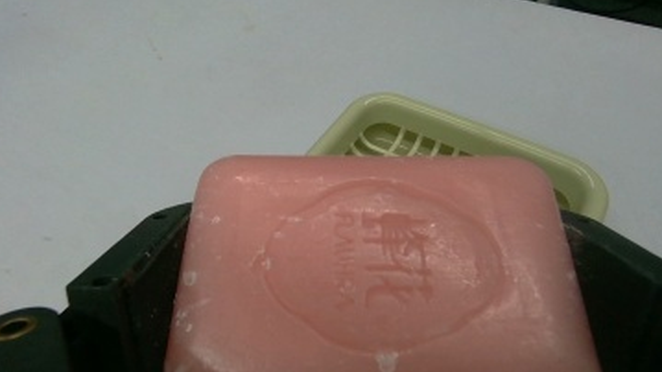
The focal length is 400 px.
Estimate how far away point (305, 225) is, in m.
0.077
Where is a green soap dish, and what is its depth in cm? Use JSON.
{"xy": [388, 126], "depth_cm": 20.9}
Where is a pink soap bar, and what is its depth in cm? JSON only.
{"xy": [378, 301], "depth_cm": 7.0}
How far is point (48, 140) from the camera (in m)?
0.251
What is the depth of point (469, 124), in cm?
18.8
